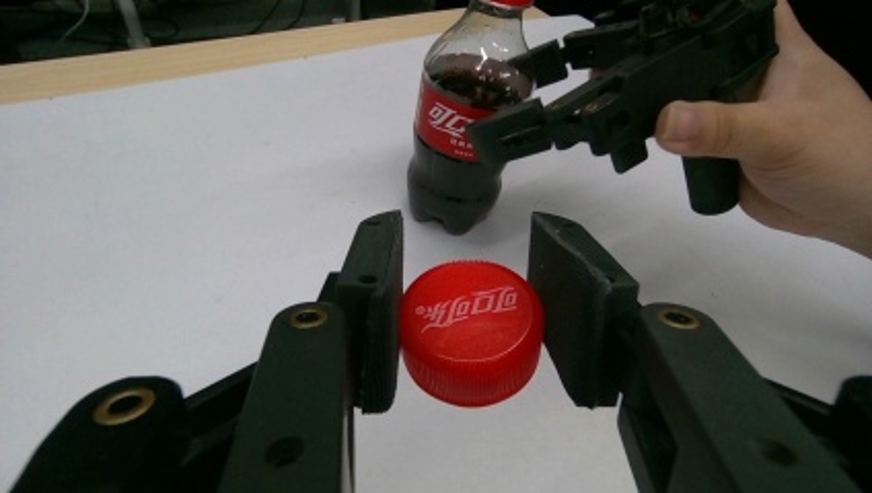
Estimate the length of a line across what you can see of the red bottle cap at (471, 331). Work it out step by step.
Actual span ≈ 2.8 cm
Edges: (471, 261), (471, 405)
Span in pixels = 405 − 261 = 144 px
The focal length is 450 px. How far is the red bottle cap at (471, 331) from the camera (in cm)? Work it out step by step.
Depth = focal length × actual span ÷ span in pixels = 450 × 2.8 ÷ 144 = 8.8 cm
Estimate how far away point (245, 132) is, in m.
0.328
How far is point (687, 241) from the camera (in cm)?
32.9
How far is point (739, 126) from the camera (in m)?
0.172
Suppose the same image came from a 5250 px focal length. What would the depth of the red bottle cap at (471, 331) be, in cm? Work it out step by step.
Depth = focal length × actual span ÷ span in pixels = 5250 × 2.8 ÷ 144 = 102.1 cm
